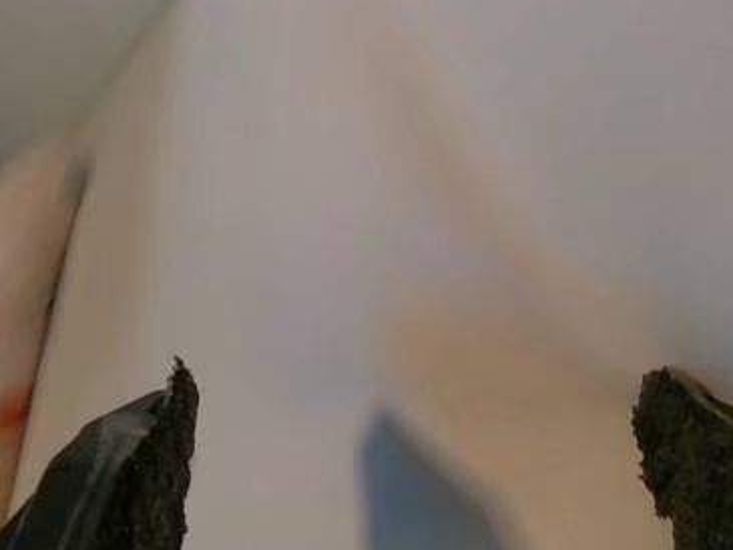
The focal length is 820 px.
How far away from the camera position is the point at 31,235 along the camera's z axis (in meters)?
0.838

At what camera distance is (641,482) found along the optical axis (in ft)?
0.363

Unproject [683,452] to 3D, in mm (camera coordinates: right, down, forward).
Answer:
(38, 21, 96)

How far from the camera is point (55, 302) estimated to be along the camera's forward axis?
0.826 m

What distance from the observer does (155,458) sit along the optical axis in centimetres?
9.1

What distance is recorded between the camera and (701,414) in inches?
3.72

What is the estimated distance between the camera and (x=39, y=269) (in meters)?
0.834

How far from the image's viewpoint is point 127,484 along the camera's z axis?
8.1 cm

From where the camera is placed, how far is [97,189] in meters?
0.756

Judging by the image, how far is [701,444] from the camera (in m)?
0.094
